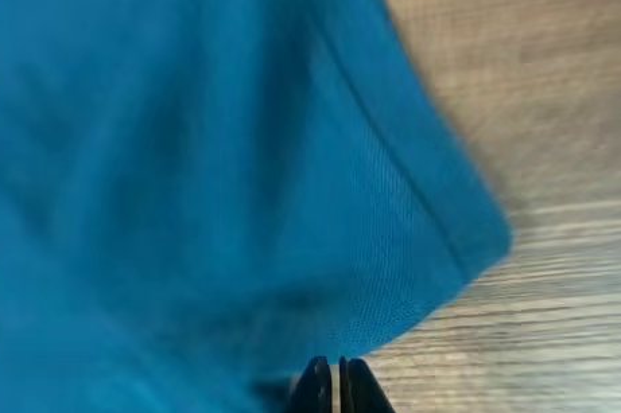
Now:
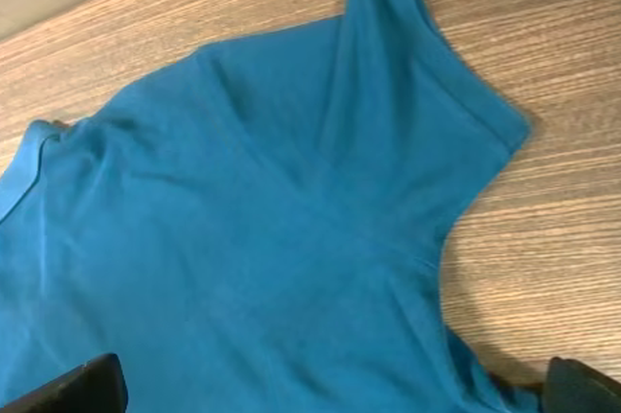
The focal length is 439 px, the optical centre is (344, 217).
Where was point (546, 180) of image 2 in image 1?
[534, 257]
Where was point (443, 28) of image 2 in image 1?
out of view
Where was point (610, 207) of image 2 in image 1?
out of view
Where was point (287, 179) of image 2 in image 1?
[39, 223]
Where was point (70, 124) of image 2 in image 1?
out of view
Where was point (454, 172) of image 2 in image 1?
[364, 231]
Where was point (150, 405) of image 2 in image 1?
out of view
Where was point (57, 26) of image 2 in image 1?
out of view
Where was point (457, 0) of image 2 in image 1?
out of view
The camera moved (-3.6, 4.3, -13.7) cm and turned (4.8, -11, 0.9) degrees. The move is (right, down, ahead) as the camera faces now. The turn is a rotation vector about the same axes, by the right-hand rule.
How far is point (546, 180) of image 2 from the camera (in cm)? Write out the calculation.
Same point in image 1: (534, 257)
Lens distortion: small
With the camera's turn undone = (534, 257) rotated by (-4.8, 11, -0.9) degrees = (649, 297)
Shift in y = 297 − 180 = 117 px
Pixels from centre = 297 − 217 = 80 px
Depth = (focal length × move down − pixels from centre × move ahead) / shift = (439 × 4.3 − 80 × (-13.7)) / 117 = (1887.7 − (-1096)) / 117 = 2983.7 / 117 = 25.5 cm
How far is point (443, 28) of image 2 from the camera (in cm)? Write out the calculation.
Same point in image 1: out of view, so can't triangulate
Depth ≈ 27.9 cm
